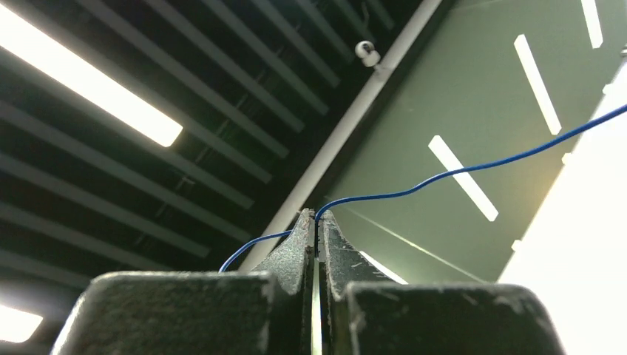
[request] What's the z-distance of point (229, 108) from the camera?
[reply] 1.39 m
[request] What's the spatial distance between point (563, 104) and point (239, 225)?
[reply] 1.35 m
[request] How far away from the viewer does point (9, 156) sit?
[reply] 1.09 m
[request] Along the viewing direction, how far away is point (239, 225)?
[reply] 1.57 m
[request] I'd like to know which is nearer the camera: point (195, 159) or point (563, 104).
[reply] point (563, 104)
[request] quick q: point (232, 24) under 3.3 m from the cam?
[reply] yes
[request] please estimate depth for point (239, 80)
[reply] 1.39 m
